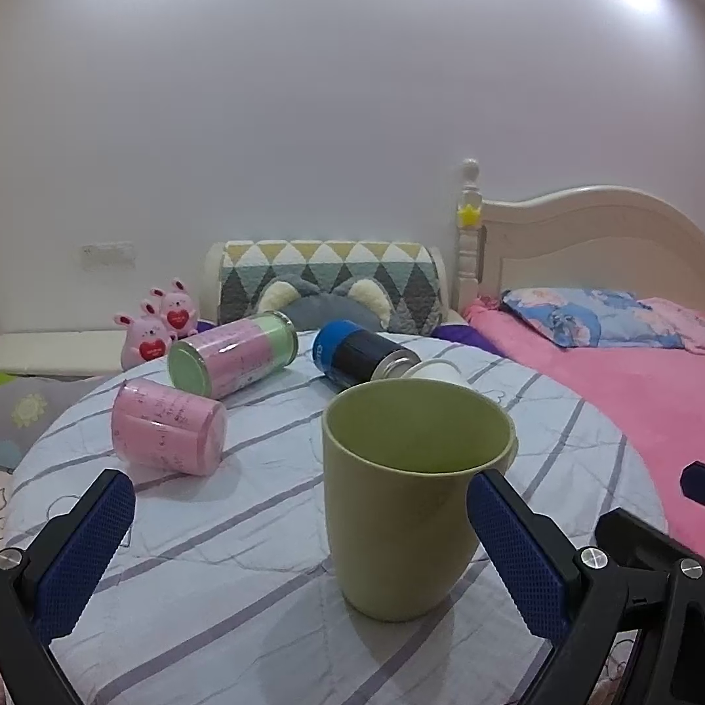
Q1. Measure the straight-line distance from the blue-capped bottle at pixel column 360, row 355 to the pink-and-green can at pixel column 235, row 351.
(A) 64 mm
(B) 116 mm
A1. B

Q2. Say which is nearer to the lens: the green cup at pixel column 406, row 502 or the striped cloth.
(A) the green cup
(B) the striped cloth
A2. A

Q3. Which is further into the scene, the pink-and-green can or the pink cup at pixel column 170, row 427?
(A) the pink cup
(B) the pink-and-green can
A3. B

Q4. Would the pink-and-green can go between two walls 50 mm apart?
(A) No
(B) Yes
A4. A

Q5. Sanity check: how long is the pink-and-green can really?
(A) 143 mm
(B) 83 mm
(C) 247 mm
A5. A

